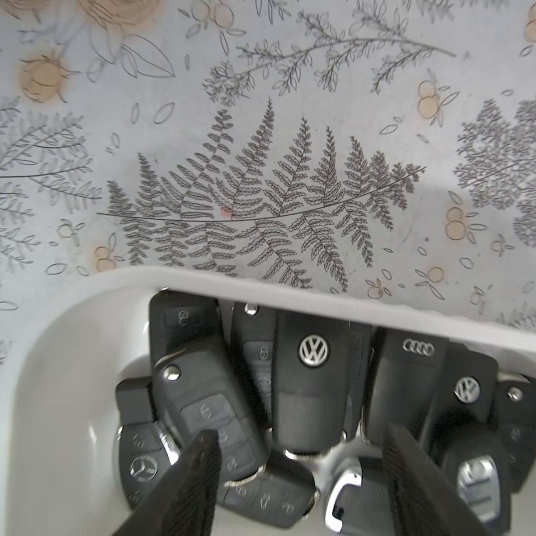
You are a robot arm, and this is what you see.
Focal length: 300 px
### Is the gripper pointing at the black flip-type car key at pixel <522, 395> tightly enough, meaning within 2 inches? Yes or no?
no

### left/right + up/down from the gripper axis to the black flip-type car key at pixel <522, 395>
right by 4.5 inches / down by 1.4 inches

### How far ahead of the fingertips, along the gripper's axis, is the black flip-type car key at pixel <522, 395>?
approximately 1.9 inches

